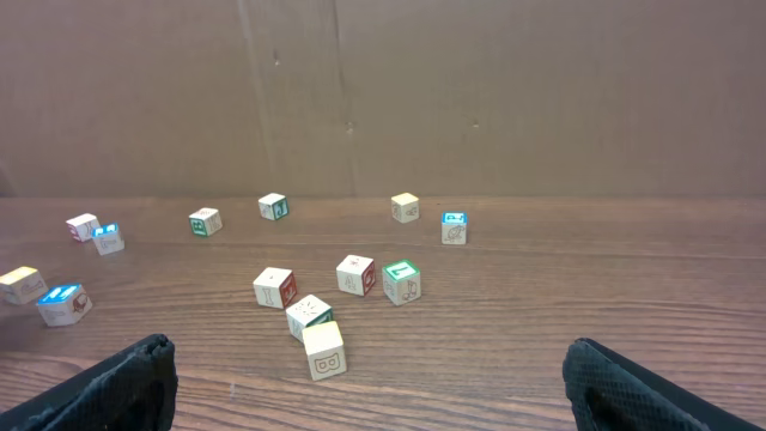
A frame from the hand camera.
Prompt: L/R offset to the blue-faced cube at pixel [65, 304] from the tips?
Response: 323 mm left

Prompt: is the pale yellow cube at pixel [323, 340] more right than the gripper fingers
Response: No

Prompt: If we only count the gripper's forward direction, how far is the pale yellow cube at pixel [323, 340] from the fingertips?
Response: 170 mm

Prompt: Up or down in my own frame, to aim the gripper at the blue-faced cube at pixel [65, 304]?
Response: Down

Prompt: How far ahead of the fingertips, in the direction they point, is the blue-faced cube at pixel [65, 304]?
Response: 244 mm

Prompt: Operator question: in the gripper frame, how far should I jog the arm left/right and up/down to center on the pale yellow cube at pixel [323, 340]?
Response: 46 mm left and 152 mm down

